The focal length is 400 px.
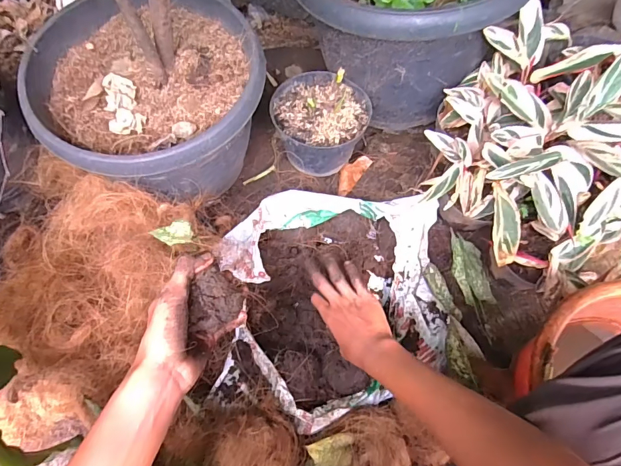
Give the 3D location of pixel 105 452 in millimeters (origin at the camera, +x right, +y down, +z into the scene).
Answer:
(-154, 165, 298)

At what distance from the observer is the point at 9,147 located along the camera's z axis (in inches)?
26.00

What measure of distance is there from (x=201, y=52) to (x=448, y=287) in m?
0.567

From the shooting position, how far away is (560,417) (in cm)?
33.4

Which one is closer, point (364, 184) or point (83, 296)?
point (83, 296)

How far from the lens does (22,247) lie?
2.029 ft

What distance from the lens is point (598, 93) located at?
550 millimetres

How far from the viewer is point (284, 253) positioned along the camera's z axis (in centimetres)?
66.2

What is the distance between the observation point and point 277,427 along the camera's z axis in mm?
532

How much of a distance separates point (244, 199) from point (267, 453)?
0.438 metres

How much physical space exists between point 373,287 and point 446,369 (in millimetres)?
175

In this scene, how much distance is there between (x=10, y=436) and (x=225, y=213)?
493 millimetres

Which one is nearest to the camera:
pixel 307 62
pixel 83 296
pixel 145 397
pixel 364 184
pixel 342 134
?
pixel 145 397

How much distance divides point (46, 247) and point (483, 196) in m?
0.653

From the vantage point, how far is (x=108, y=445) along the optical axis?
0.301 m

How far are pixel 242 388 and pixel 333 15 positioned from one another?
567 millimetres

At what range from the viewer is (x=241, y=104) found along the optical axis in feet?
1.782

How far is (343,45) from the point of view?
2.146 ft

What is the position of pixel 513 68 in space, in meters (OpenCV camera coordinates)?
(0.341, -0.277, 0.668)

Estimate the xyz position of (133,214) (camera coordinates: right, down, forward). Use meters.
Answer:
(-0.256, -0.026, 0.575)

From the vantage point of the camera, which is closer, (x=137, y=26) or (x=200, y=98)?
(x=137, y=26)

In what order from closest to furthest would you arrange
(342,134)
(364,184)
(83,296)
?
(83,296) → (342,134) → (364,184)

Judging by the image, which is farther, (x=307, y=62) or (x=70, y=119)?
(x=307, y=62)
